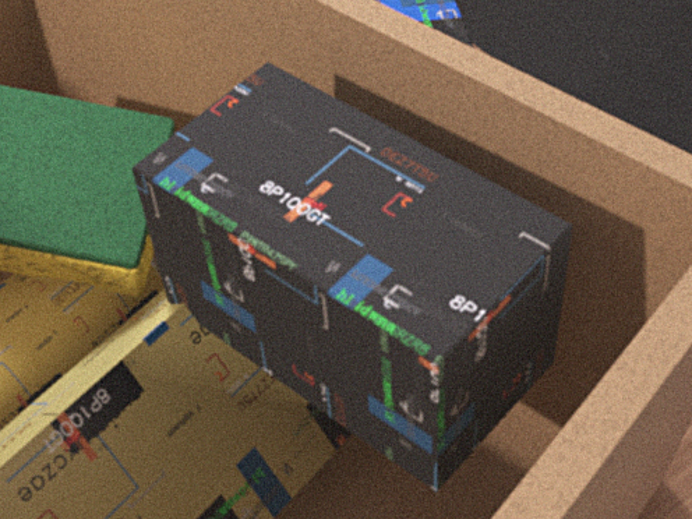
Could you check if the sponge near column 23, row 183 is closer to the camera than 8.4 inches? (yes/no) no
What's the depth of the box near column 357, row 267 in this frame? 14.3 inches
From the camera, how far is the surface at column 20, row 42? 23.3 inches
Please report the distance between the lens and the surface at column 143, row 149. 18.8 inches
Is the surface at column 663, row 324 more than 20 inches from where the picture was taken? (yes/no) no
